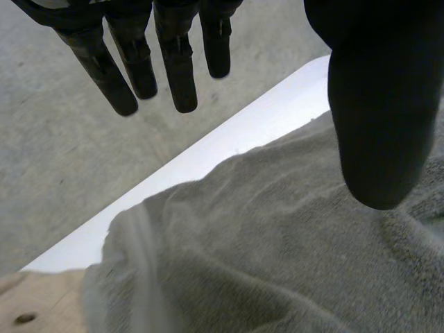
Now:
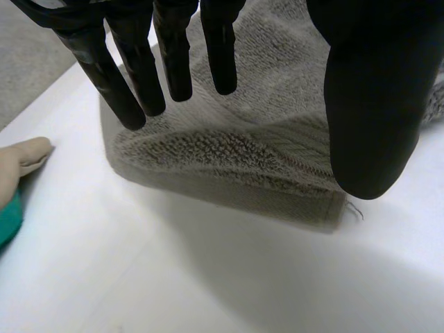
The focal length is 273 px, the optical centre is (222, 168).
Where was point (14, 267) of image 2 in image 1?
out of view
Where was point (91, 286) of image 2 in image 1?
out of view
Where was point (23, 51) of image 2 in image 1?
[120, 159]
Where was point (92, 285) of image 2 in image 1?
out of view
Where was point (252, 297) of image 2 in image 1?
out of view
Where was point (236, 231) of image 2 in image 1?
out of view
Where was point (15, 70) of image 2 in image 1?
[109, 173]
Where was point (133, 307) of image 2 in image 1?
out of view
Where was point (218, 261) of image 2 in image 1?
out of view
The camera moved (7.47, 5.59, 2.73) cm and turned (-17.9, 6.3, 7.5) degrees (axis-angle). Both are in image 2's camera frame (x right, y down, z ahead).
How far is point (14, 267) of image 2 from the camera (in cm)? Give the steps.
Match in image 1: out of view, so can't triangulate
Estimated depth: about 21.7 cm
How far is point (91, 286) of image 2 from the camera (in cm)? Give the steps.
Match in image 1: out of view, so can't triangulate
Estimated depth: about 17.2 cm
